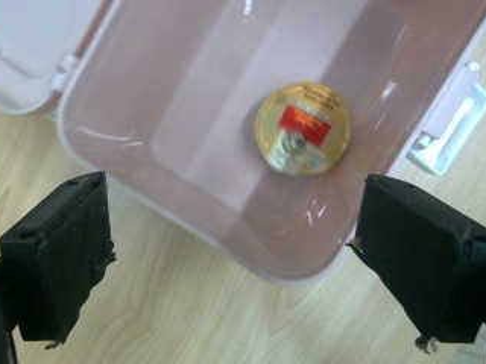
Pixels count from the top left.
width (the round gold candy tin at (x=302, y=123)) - 7.1 cm.
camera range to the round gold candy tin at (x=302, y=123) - 25.4 cm.
